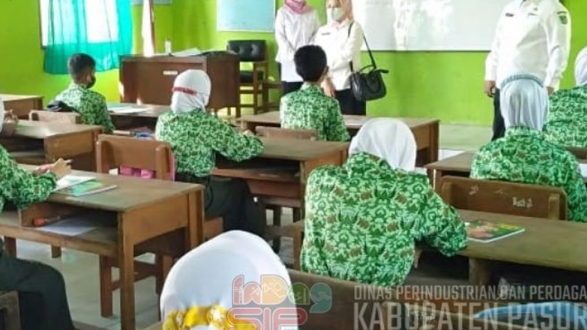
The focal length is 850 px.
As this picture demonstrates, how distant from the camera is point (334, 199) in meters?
2.34

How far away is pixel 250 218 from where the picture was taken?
428 centimetres

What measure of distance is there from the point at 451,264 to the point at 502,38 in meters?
3.08

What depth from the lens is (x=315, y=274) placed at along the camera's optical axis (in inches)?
83.0

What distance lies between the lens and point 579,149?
395cm

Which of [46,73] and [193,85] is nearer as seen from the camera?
[193,85]

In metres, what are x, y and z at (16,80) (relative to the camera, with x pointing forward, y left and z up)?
(8.40, 2.81, 0.86)

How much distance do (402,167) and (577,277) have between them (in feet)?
2.15

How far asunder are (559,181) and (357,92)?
14.1 feet

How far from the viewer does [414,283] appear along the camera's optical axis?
8.93 ft

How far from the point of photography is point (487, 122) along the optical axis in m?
8.61

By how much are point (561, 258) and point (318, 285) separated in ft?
2.54

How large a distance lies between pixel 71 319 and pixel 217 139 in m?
1.21

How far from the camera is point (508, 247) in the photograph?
8.11 ft

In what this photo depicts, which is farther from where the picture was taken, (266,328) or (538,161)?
(538,161)

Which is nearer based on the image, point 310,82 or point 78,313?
point 78,313

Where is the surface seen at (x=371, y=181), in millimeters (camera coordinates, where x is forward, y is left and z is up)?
(2315, -208, -43)

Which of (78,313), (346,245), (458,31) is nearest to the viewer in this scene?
(346,245)

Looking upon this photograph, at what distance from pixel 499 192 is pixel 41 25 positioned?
22.2 feet

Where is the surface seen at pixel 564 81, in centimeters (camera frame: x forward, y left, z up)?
(826, -255, 80)

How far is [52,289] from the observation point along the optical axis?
297 cm

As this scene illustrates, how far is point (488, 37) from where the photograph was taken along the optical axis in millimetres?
8399

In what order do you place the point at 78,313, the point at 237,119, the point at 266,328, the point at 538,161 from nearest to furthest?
the point at 266,328
the point at 538,161
the point at 78,313
the point at 237,119
